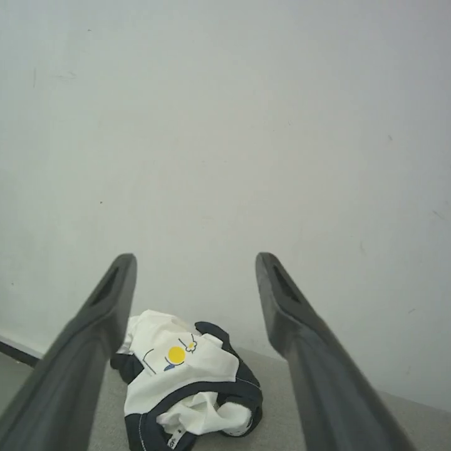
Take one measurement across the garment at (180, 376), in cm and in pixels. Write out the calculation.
Actual span ≈ 14.3 cm
Edges: (128, 389), (244, 362)
Span in pixels = √((244 − 128)² + (389 − 362)²) = 119 px
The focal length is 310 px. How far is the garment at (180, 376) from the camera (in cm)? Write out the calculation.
Depth = focal length × actual span ÷ span in pixels = 310 × 14.3 ÷ 119 = 37.3 cm
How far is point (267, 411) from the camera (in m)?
0.40
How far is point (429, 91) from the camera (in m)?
0.54
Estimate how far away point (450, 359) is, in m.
0.57
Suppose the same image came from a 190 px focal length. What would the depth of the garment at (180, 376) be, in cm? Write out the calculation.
Depth = focal length × actual span ÷ span in pixels = 190 × 14.3 ÷ 119 = 22.8 cm
